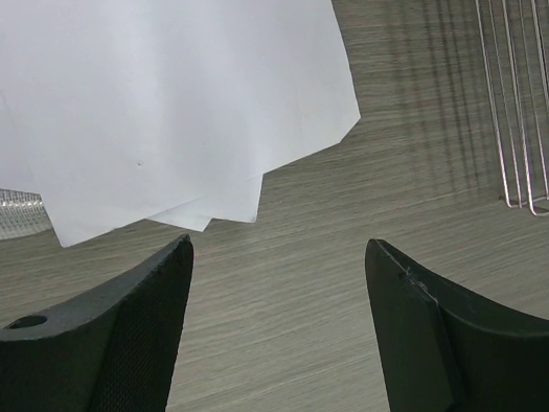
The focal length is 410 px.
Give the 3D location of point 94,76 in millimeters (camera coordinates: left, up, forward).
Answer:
(101, 73, 233)

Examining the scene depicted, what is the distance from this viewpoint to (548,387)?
0.170 feet

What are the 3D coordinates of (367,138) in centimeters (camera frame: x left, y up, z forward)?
(-6.7, 4.9, 29.4)

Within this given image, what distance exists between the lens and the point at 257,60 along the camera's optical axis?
0.258 meters

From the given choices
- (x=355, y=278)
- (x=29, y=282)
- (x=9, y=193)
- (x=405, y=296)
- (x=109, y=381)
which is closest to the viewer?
(x=109, y=381)

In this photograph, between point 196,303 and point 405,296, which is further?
point 196,303

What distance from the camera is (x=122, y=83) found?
0.774ft

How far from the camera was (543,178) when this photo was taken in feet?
1.126

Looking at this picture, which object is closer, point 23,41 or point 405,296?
point 405,296

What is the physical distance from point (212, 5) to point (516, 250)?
306mm

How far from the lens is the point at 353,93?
286mm

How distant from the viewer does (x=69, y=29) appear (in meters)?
0.230

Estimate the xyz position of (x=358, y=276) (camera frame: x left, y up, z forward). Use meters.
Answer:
(-0.061, -0.052, 0.300)

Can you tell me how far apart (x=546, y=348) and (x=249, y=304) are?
24.2 cm

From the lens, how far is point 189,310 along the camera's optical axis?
268 mm

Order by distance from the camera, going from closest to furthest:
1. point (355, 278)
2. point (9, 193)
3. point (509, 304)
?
1. point (9, 193)
2. point (355, 278)
3. point (509, 304)

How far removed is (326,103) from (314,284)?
0.416 feet

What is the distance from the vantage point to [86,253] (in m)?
0.249

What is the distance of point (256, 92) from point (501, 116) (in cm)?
20.8

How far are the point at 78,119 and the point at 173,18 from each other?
81mm

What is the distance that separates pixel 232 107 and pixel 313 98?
56 mm

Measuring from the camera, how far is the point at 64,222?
0.734 feet

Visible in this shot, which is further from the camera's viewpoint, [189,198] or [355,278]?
[355,278]
